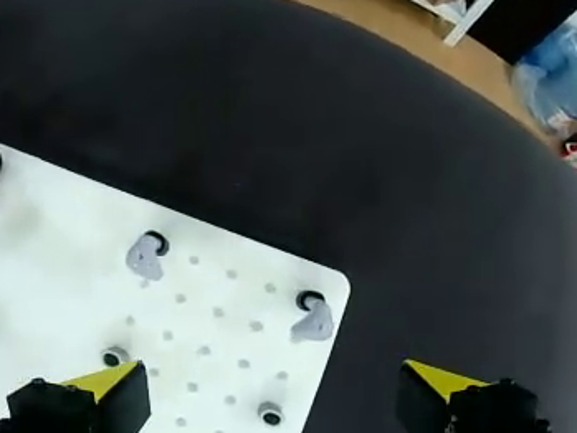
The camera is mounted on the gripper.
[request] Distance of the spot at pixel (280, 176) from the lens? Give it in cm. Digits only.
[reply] 19.1
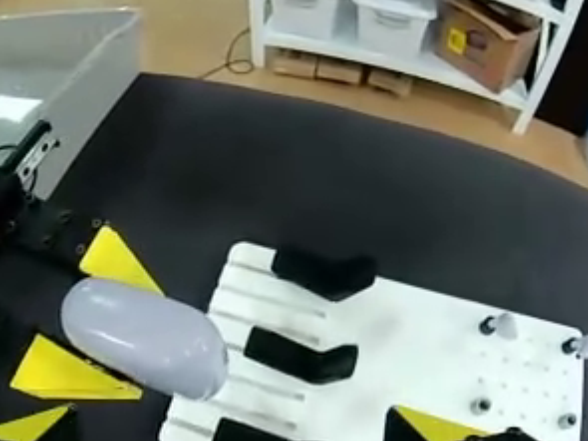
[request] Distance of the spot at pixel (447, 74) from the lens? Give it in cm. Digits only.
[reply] 150.1
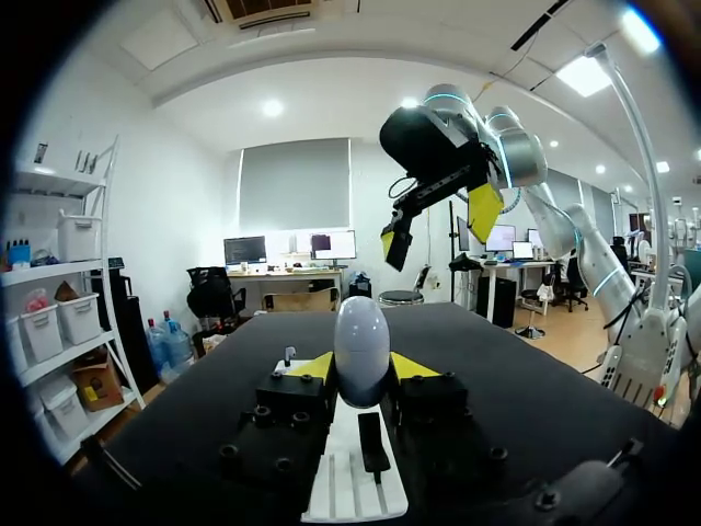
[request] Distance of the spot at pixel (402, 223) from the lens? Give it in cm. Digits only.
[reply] 23.7
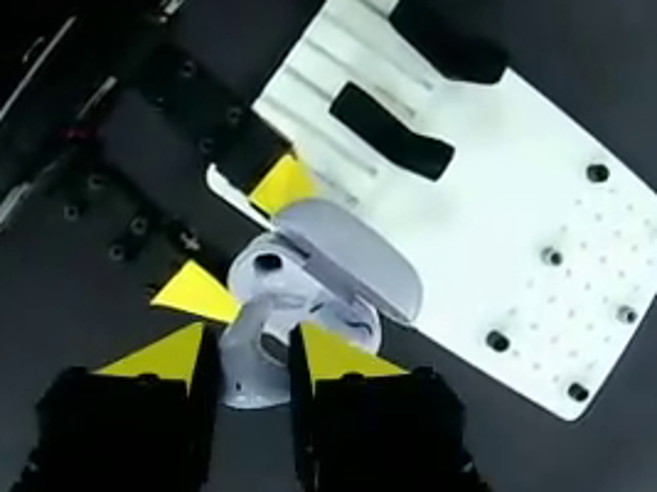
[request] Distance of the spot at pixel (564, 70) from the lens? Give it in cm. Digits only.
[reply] 29.8
